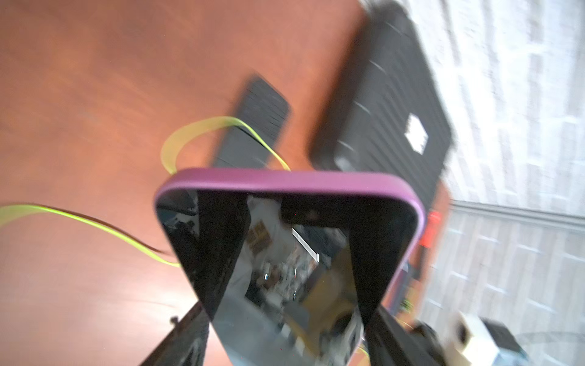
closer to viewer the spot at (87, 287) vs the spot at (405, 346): the spot at (405, 346)
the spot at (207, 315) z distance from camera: 8 cm
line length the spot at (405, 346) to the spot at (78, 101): 28 cm
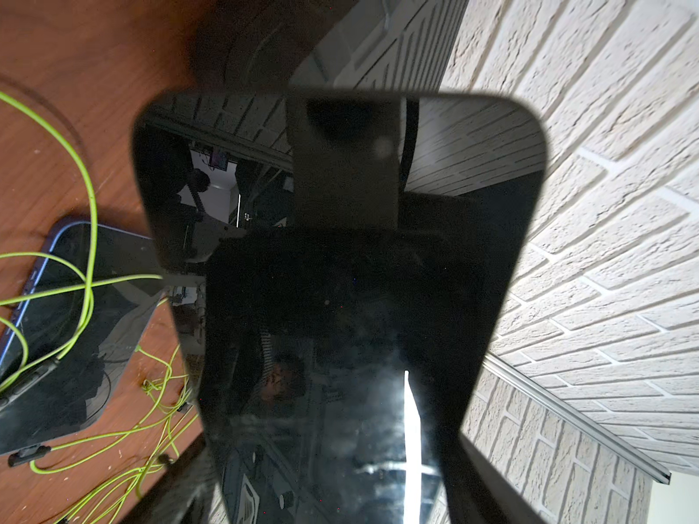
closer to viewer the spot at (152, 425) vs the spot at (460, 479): the spot at (460, 479)
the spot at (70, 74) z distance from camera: 12 cm
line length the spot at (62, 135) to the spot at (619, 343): 77 cm
